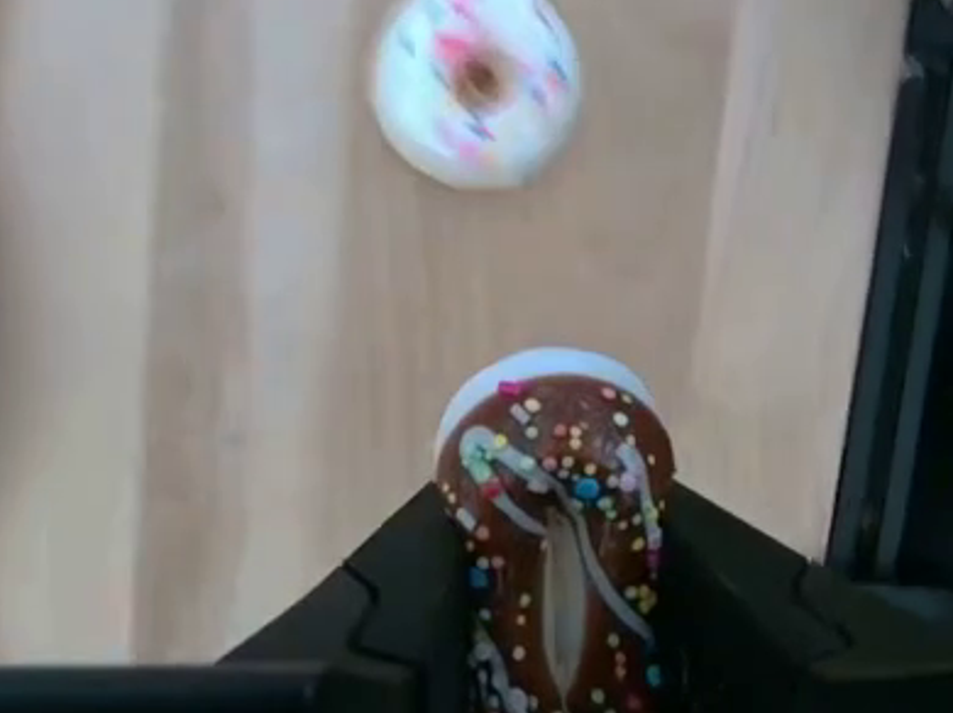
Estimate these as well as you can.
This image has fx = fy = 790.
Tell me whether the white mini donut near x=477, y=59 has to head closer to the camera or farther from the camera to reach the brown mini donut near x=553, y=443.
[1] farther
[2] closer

2

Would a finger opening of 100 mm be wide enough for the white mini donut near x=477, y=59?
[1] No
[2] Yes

2

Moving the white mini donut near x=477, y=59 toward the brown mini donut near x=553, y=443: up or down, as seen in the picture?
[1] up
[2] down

2

